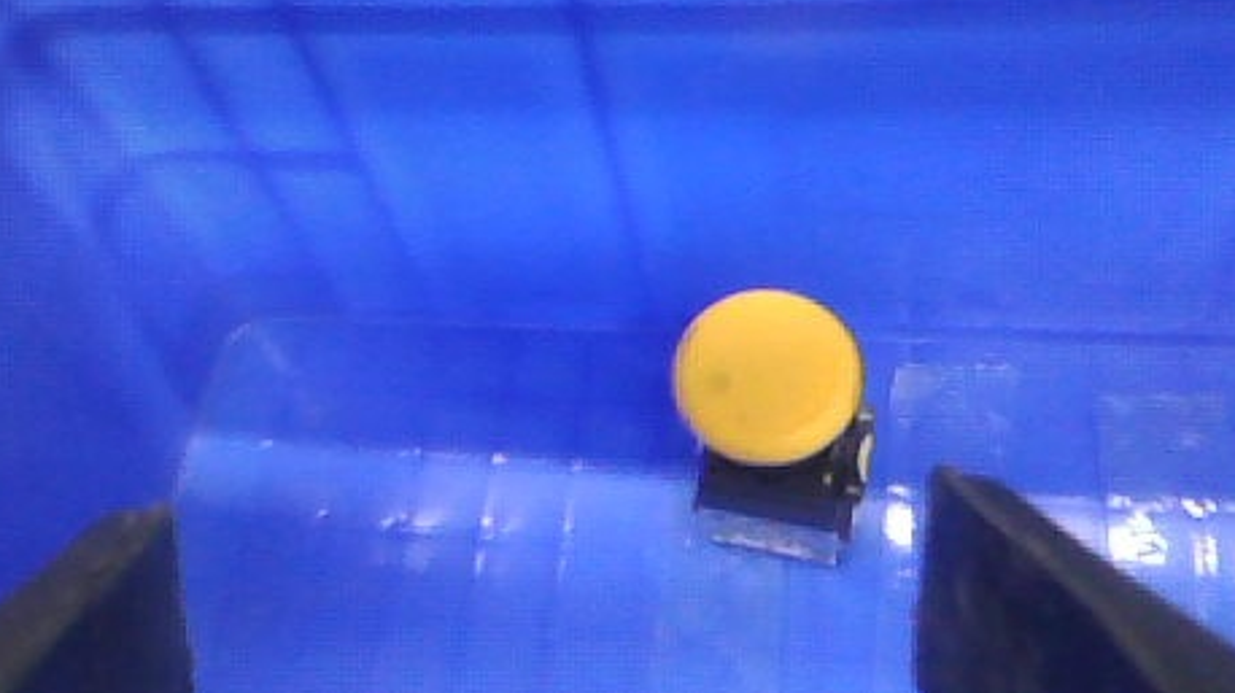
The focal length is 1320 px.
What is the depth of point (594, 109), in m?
0.284
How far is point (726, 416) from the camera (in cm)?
26.1
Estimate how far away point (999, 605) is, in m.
0.099
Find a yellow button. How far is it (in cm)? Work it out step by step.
Pixel: (767, 365)
Endpoints: (675, 377), (864, 377)
Size in the image = 864 - 675 = 189 px
Physical size ≈ 3.7 cm
Depth = focal length × physical size / size in the image = 1320 × 3.7 / 189 = 25.8 cm
